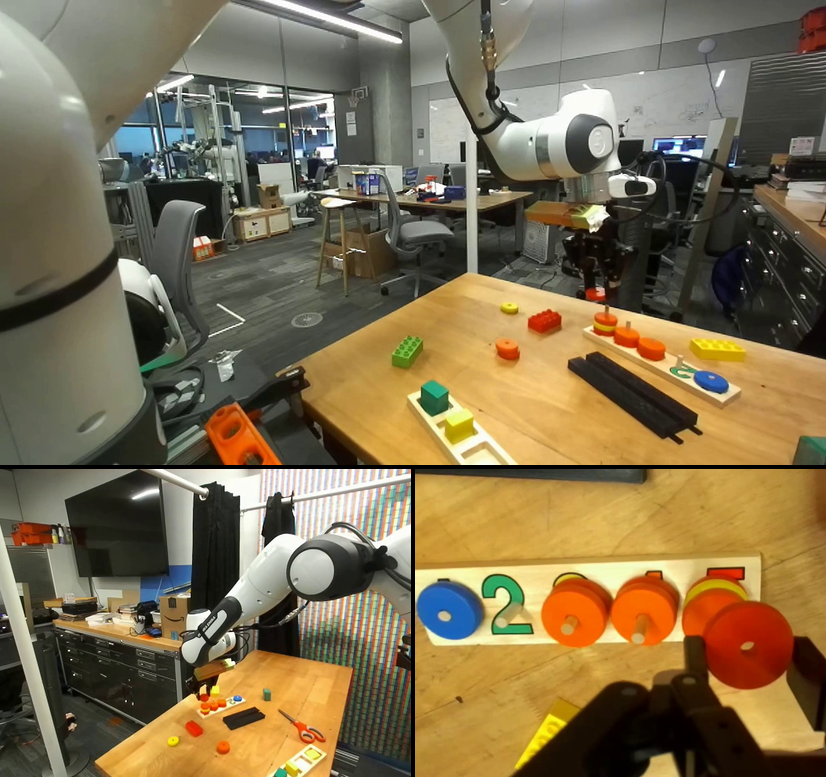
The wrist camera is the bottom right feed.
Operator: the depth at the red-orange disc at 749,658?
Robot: Approx. 15.4 centimeters
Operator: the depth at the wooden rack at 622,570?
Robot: Approx. 22.9 centimeters
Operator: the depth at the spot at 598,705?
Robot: Approx. 11.4 centimeters
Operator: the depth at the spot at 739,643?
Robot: Approx. 15.3 centimeters
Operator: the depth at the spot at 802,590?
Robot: Approx. 22.4 centimeters
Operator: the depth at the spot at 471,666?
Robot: Approx. 29.7 centimeters
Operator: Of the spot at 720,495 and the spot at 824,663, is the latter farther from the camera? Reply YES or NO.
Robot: NO
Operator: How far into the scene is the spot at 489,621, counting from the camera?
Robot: Approx. 26.1 centimeters
